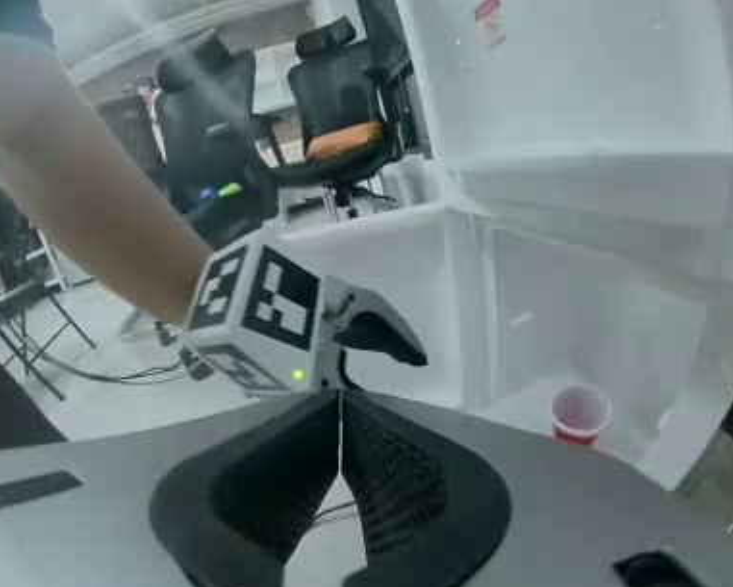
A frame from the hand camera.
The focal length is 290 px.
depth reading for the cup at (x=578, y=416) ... 0.311 meters.
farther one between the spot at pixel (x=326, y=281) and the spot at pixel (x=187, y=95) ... The spot at pixel (x=187, y=95).
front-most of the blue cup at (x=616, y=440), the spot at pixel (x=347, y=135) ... Not in this picture.
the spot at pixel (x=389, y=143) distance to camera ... 1.065 meters.
